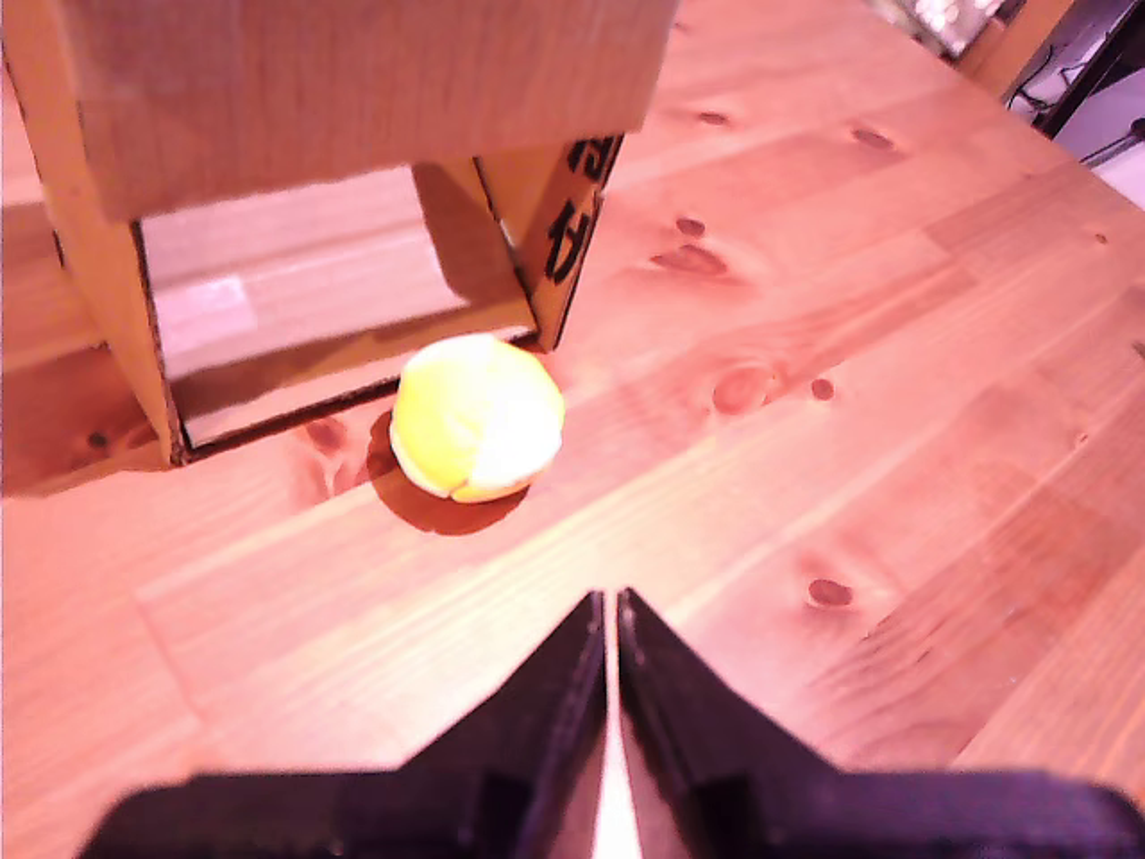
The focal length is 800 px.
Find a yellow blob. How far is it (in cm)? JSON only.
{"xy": [478, 410], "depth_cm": 24.9}
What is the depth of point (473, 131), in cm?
21.6
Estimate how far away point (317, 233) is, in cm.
28.4
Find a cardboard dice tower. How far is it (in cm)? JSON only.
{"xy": [407, 153], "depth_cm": 20.9}
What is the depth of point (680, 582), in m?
0.28
